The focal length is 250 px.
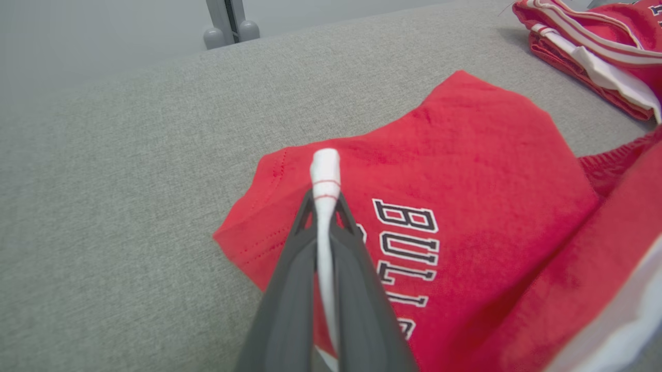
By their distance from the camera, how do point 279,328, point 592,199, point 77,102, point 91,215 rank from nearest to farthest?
point 279,328
point 592,199
point 91,215
point 77,102

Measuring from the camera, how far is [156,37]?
0.45 meters

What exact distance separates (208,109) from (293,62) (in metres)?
0.09

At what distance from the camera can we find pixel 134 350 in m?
0.12

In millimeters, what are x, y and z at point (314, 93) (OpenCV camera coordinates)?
(-13, -73, 220)

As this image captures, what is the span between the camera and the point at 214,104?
21.4cm

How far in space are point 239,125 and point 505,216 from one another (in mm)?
182

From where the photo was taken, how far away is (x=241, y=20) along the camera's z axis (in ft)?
1.65

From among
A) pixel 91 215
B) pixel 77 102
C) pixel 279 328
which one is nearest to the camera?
pixel 279 328

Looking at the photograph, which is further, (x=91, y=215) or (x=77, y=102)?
(x=77, y=102)

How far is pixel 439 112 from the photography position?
0.13 metres

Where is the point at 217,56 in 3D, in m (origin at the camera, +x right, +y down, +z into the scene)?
(-0.115, -0.125, 0.257)

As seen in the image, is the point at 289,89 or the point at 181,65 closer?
the point at 289,89

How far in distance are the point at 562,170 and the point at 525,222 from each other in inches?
1.11

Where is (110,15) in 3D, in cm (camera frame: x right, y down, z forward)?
(-36.1, -26.8, 39.8)

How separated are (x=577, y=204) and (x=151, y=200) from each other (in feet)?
0.75

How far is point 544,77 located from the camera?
0.815ft

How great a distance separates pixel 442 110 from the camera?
0.13 m

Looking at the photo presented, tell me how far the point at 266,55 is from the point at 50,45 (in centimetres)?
42.4

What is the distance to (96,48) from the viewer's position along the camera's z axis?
423mm

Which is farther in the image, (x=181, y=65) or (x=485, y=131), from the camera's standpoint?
(x=181, y=65)

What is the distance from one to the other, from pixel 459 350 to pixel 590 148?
220 millimetres

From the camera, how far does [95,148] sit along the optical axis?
18.7 cm
